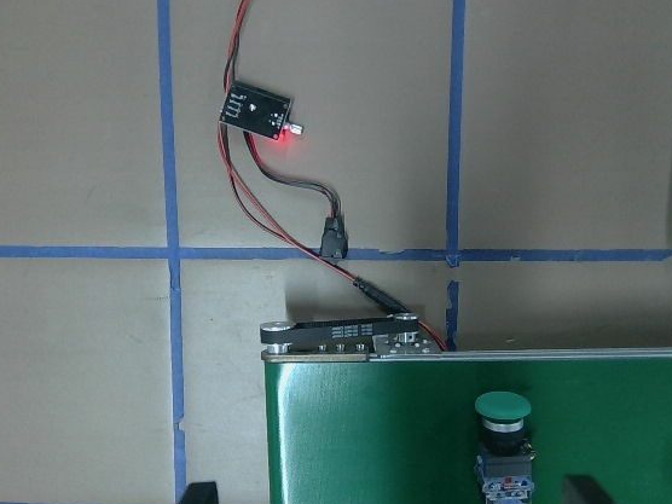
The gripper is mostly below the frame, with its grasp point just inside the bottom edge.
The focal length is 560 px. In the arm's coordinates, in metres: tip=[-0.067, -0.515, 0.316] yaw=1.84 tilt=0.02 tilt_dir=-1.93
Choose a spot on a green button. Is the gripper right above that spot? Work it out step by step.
Green button: at (498, 405)
Spot straight below the gripper: (367, 328)
Gap right in the image ≈ 0.093 m
Gap up in the image ≈ -0.054 m
Image right, in the arm's axes = (cos(yaw), sin(yaw)) = (cos(1.84), sin(1.84)) = (-0.266, 0.964)
Image up, in the arm's axes = (-sin(yaw), cos(yaw)) = (-0.964, -0.266)
Move = gap right × image right + gap up × image up = 0.093 × (-0.266, 0.964) + (-0.054) × (-0.964, -0.266) = (0.027, 0.104) m
Target = tip + move = (-0.067, -0.515) + (0.027, 0.104) = (-0.040, -0.411) m
Distance to move = √(0.027² + 0.104²) = 0.107 m
Lined up (within 0.02 m)? 0.107 ≥ 0.02, so no
